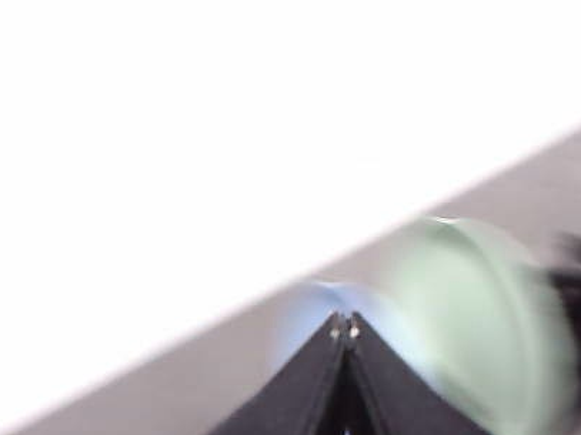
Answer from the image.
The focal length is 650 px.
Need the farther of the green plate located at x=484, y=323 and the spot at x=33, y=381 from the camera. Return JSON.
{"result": "spot at x=33, y=381"}
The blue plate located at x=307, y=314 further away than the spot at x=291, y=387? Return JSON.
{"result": true}
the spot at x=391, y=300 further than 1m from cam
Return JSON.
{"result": false}
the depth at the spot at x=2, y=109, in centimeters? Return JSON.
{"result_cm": 65.6}
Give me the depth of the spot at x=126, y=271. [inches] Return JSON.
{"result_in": 30.3}
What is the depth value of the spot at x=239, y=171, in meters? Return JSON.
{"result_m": 0.788}
